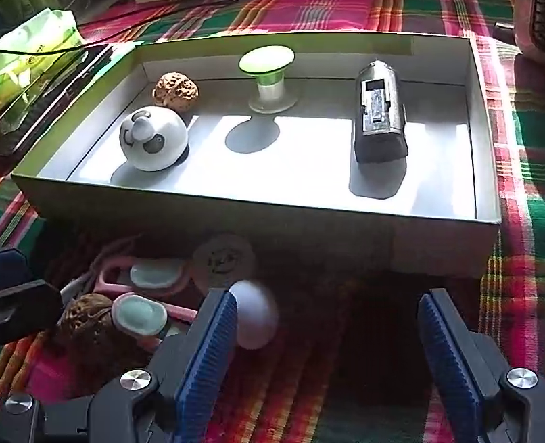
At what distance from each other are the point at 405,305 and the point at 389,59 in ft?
0.53

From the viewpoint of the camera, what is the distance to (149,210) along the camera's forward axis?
17.8 centimetres

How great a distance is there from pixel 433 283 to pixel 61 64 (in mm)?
400

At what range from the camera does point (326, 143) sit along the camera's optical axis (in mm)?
221

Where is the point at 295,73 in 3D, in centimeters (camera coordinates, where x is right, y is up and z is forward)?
(1.4, 10.0, 26.8)

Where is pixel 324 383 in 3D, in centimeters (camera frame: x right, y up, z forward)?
(1.7, -5.9, 14.2)

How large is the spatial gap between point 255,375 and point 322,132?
0.454ft

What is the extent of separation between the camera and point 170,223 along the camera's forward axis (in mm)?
181

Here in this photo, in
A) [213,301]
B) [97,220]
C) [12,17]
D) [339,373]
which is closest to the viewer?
[213,301]

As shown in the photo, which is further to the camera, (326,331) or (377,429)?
(326,331)

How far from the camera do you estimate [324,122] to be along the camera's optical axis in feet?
0.77

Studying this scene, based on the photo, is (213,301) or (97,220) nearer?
(213,301)

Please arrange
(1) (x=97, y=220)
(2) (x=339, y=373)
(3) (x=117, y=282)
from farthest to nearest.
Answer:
(1) (x=97, y=220) → (3) (x=117, y=282) → (2) (x=339, y=373)

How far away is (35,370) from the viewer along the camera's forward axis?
6.47 inches

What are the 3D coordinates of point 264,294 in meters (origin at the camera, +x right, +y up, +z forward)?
(-0.003, -0.027, 0.151)

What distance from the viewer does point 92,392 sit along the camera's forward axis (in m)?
0.15

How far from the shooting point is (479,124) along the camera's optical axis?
0.587 ft

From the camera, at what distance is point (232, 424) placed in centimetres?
13.7

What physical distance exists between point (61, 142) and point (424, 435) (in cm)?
24.9

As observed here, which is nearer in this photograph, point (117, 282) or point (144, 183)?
point (117, 282)

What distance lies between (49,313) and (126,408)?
0.09m

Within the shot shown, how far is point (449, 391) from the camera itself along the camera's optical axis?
0.09 meters

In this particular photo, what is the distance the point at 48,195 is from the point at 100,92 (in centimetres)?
9.6
